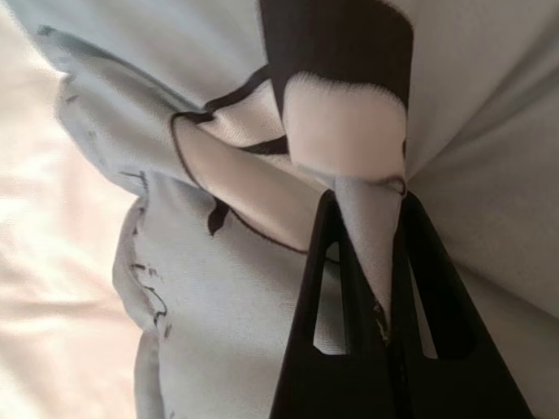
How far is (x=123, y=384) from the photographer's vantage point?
51.2 cm

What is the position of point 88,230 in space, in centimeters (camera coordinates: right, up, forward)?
(-17.5, -1.9, 50.6)

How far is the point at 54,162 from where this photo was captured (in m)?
0.513

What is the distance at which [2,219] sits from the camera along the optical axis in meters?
0.546

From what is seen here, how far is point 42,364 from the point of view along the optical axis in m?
0.550

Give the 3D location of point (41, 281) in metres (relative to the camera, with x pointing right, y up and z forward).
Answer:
(-0.231, -0.070, 0.537)

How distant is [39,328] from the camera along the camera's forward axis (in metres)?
0.545

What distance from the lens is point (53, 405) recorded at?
0.552 metres

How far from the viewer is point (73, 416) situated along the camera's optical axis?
0.543 metres

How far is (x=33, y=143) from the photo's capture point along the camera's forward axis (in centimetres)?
51.8

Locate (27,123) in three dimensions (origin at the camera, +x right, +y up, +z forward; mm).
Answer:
(-234, 80, 519)

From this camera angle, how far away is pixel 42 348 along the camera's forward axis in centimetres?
54.8
